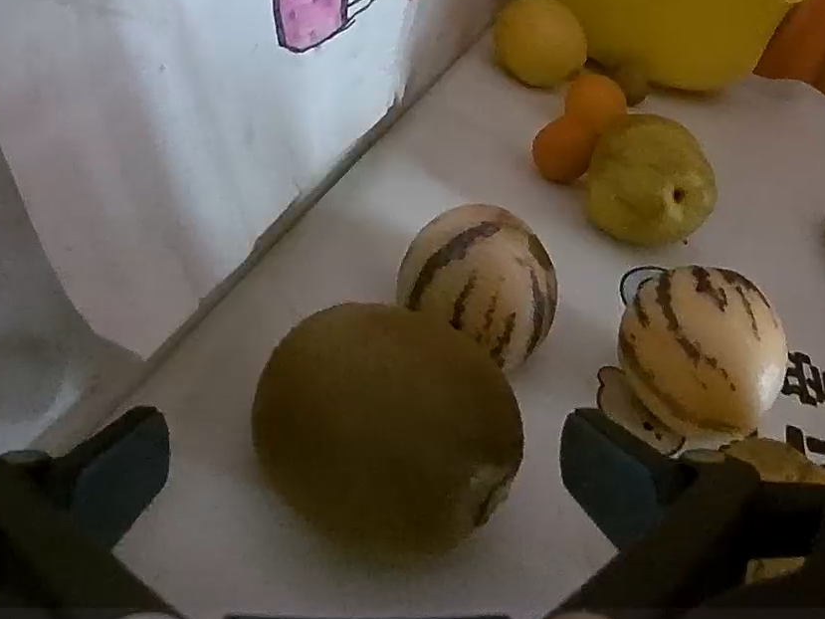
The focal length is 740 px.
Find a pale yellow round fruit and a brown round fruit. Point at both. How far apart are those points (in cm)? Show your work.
Pale yellow round fruit: at (537, 36), depth ≈ 41.6 cm
Brown round fruit: at (388, 431), depth ≈ 14.1 cm
Offset in the image plane ≈ 18.5 cm
Depth offset = 41.6 − 14.1 = 27.5 cm
Straight-line distance = √(offset in the image plane² + depth offset²) = √(18.5² + 27.5²) = 33.1 cm
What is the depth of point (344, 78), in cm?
24.0
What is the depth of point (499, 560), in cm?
16.5
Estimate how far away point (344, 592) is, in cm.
15.1
